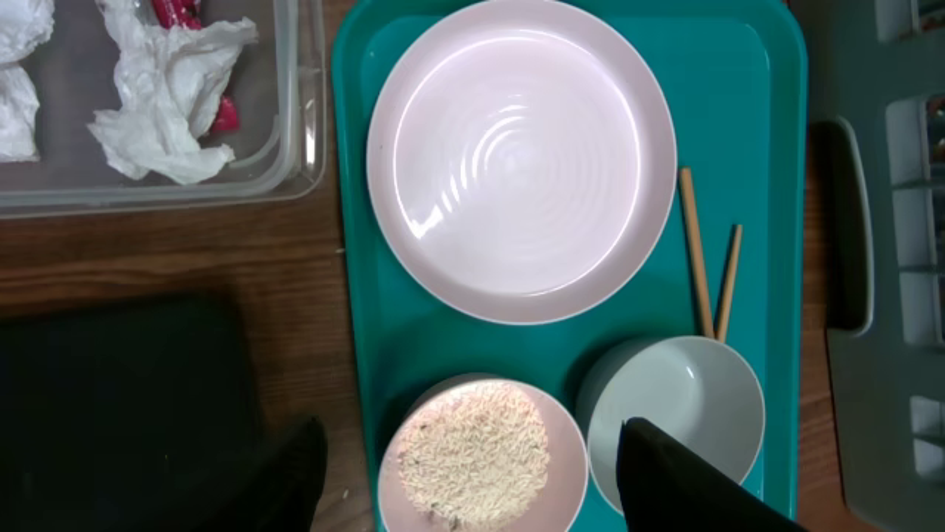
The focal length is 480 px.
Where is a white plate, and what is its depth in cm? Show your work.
Pixel: (523, 141)
Endpoints: (368, 161), (675, 161)
Apparent size = 675 - 368 = 307 px
True size ≈ 18.5 cm
Depth = focal length × true size / apparent size = 480 × 18.5 / 307 = 28.9 cm
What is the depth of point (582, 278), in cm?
30.5
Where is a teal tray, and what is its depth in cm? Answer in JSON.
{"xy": [719, 46], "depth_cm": 31.5}
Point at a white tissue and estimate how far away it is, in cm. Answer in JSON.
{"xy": [179, 59], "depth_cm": 20.9}
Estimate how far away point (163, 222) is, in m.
0.264
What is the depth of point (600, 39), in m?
0.275
